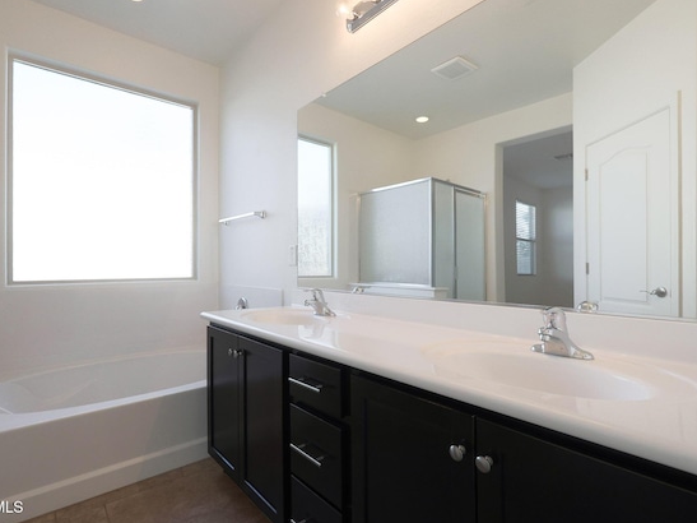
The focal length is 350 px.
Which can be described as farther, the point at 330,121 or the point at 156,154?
the point at 156,154

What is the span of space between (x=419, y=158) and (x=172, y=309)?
225cm

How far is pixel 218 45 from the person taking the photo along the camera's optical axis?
2634mm

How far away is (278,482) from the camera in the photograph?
3.97ft

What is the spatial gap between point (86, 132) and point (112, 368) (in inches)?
65.4

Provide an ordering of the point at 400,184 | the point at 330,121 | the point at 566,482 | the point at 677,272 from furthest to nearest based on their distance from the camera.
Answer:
the point at 330,121 > the point at 400,184 > the point at 677,272 > the point at 566,482

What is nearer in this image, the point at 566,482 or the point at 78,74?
the point at 566,482

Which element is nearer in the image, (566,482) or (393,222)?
(566,482)

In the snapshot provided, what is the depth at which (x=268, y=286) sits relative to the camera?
2326mm

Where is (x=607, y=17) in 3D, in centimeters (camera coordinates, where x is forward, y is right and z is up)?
(98, 71, 67)

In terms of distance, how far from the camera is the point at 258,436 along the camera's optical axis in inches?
52.2

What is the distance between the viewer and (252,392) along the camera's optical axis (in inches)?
53.3

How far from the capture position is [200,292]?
288cm

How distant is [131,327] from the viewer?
8.30 ft

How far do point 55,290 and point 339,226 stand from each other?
1945 millimetres

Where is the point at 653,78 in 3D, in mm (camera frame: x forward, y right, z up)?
(889, 752, 452)

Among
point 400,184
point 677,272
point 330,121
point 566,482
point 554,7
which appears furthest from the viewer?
point 330,121

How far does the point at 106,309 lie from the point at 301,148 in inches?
70.4

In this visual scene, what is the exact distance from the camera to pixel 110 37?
7.96 feet

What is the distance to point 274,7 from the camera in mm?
2264

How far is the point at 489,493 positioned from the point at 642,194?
0.81 meters

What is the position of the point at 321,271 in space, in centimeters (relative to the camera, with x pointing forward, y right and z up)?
(193, -15, -5)

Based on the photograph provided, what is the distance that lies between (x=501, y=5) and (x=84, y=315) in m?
2.86
